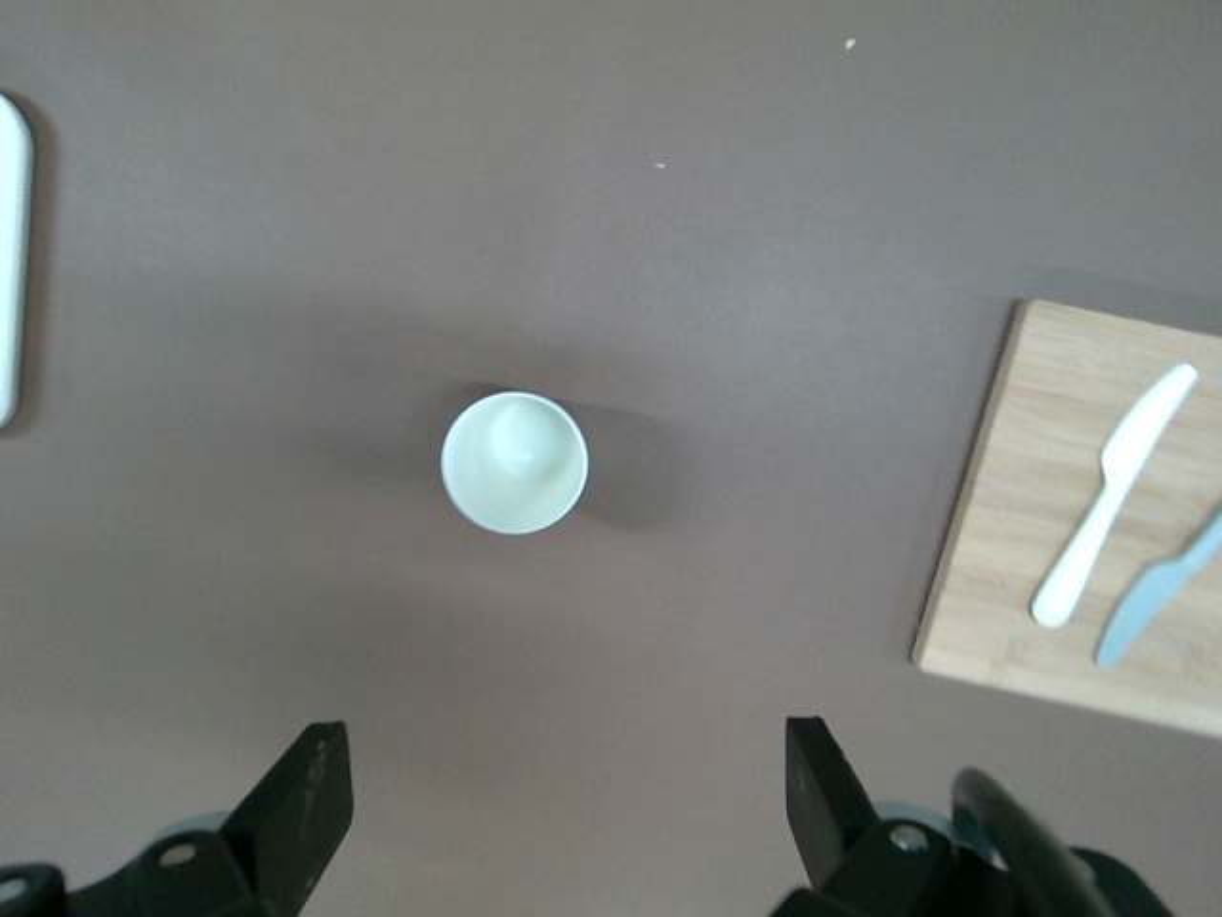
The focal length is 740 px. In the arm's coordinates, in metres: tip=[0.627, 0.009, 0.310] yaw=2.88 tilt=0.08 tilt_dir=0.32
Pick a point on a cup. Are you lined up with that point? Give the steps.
Cup: at (516, 457)
Going straight down, the gripper lands at: (626, 478)
Offset right in the image ~ -0.067 m
Offset up in the image ~ 0.015 m
Image right, in the arm's axes = (cos(yaw), sin(yaw)) = (cos(2.88), sin(2.88)) = (-0.966, 0.259)
Image up, in the arm's axes = (-sin(yaw), cos(yaw)) = (-0.259, -0.966)
Move = offset right * image right + offset up * image up = -0.067 * (-0.966, 0.259) + 0.015 * (-0.259, -0.966) = (0.061, -0.032) m
Goal = tip + move = (0.627, 0.009) + (0.061, -0.032) = (0.688, -0.023) m
Distance to move = sqrt(0.061**2 + (-0.032)**2) = 0.069 m
Lined up (within 0.02 m)? 0.069 >= 0.02, so no
